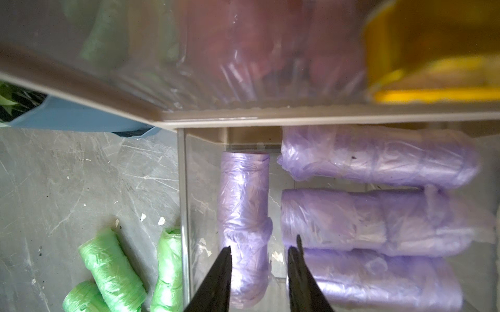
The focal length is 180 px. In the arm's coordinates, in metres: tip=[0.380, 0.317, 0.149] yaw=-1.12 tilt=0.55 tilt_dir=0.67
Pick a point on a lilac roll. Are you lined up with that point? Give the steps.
Lilac roll: pixel (367, 154)
Going straight down, the gripper lands at: (270, 206)
Gap right in the picture: about 0.063 m
Gap up in the picture: about 0.053 m
Picture right, in the arm's axes = (cos(yaw), sin(yaw)) = (cos(-1.12), sin(-1.12)) = (0.436, -0.900)
Picture up, in the arm's axes = (-sin(yaw), cos(yaw)) = (0.900, 0.436)
Move = gap right * picture right + gap up * picture up = 0.063 * (0.436, -0.900) + 0.053 * (0.900, 0.436) = (0.075, -0.034) m
New position = tip + move = (0.380, 0.317) + (0.075, -0.034) = (0.455, 0.283) m
Distance to move = sqrt(0.075^2 + (-0.034)^2) = 0.082 m
Lined up (within 0.02 m)? 0.082 >= 0.02, so no
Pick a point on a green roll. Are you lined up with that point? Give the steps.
Green roll: pixel (118, 282)
Going straight down, the gripper lands at: (270, 206)
Gap right in the picture: about -0.197 m
Gap up in the picture: about -0.093 m
Picture right, in the arm's axes = (cos(yaw), sin(yaw)) = (cos(-1.12), sin(-1.12)) = (0.436, -0.900)
Picture up, in the arm's axes = (-sin(yaw), cos(yaw)) = (0.900, 0.436)
Move = gap right * picture right + gap up * picture up = -0.197 * (0.436, -0.900) + (-0.093) * (0.900, 0.436) = (-0.170, 0.137) m
New position = tip + move = (0.380, 0.317) + (-0.170, 0.137) = (0.210, 0.454) m
Distance to move = sqrt((-0.170)^2 + 0.137^2) = 0.218 m
Lined up (within 0.02 m)? 0.218 >= 0.02, so no
